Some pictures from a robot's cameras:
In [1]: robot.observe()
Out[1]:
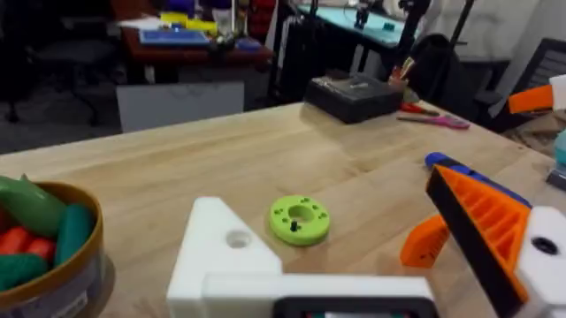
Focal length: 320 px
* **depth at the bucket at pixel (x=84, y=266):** 27.7 centimeters
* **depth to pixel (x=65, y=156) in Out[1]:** 53.6 centimeters
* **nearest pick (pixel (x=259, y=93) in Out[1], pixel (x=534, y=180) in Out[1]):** pixel (x=534, y=180) in Out[1]
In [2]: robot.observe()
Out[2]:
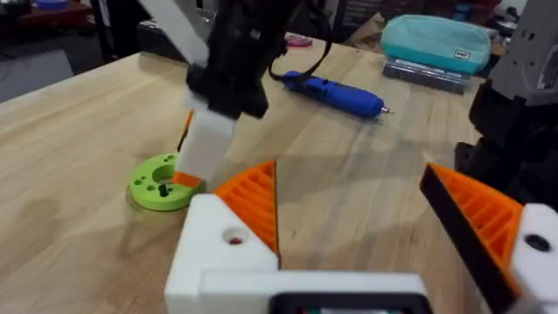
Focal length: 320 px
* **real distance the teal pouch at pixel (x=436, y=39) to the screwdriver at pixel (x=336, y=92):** 34.0 centimeters
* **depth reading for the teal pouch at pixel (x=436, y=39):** 74.4 centimeters
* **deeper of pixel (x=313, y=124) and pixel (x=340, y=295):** pixel (x=313, y=124)
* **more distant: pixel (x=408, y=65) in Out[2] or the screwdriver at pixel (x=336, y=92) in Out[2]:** pixel (x=408, y=65) in Out[2]
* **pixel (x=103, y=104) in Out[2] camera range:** 54.6 centimeters
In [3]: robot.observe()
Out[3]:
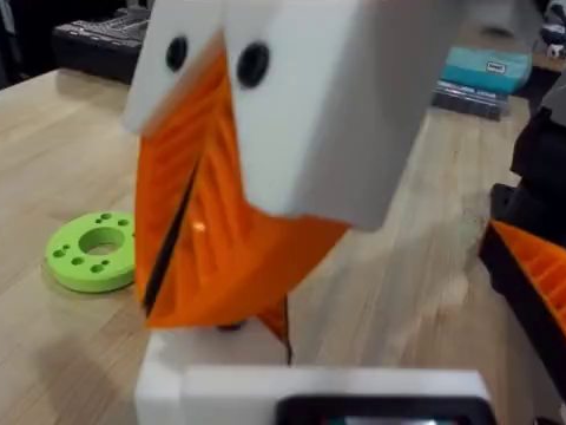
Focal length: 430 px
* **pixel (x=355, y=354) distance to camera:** 33.6 centimeters
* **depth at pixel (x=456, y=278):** 41.8 centimeters
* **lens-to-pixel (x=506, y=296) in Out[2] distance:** 10.5 centimeters
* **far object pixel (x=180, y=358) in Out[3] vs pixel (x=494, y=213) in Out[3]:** pixel (x=494, y=213) in Out[3]
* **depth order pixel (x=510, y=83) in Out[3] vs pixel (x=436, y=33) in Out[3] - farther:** pixel (x=510, y=83) in Out[3]
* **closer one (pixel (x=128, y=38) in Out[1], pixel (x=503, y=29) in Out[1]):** pixel (x=128, y=38) in Out[1]
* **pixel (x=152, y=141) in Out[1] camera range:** 61.2 centimeters
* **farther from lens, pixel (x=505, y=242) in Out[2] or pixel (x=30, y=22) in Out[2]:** pixel (x=30, y=22) in Out[2]
